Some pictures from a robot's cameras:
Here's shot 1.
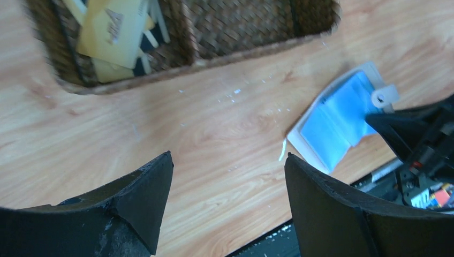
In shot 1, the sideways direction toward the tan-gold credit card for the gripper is left.
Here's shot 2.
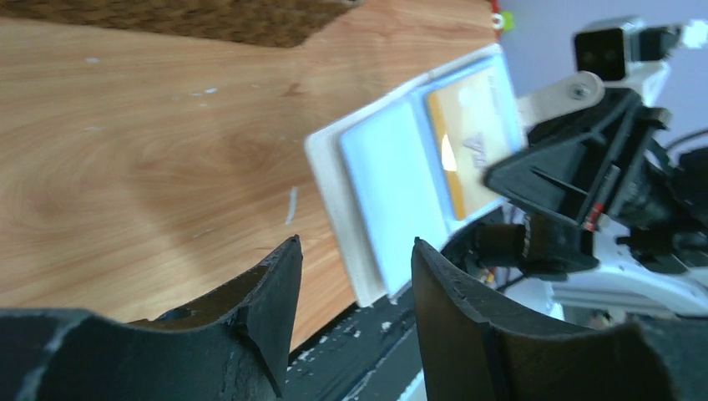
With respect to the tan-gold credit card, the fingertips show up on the left side of the frame.
